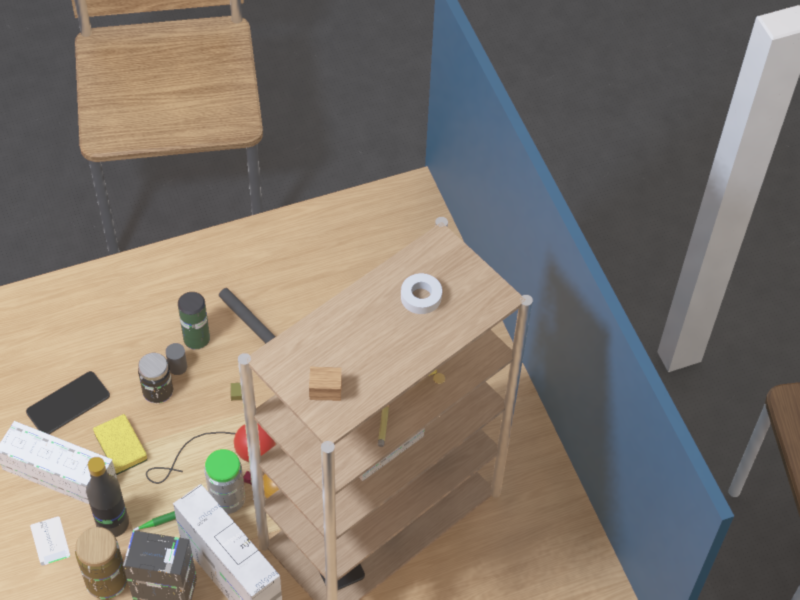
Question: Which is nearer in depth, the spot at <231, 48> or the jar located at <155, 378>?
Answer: The jar located at <155, 378>.

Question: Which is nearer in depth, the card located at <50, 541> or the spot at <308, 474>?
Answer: The spot at <308, 474>.

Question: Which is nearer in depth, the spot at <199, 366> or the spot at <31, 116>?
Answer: The spot at <199, 366>.

